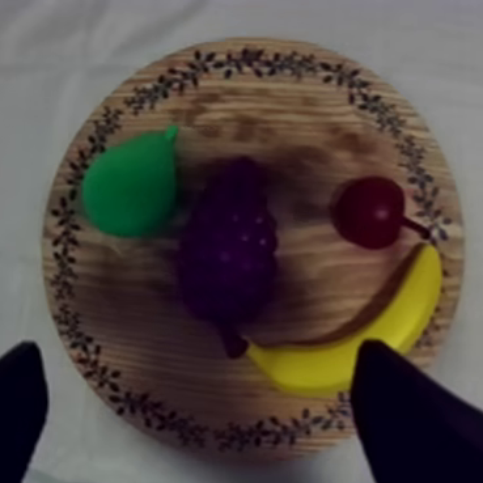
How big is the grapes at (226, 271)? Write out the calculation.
Actual size ≈ 12.1 cm
Opposite edges: (226, 165), (226, 350)
Apparent size = 350 - 165 = 185 px
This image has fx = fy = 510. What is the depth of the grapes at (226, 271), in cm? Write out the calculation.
Depth = focal length × actual size / apparent size = 510 × 12.1 / 185 = 33.4 cm
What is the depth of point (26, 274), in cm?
38.1
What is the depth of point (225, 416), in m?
0.345
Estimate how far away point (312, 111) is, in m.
0.353
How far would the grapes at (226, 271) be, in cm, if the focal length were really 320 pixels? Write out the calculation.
Depth = focal length × actual size / apparent size = 320 × 12.1 / 185 = 20.9 cm
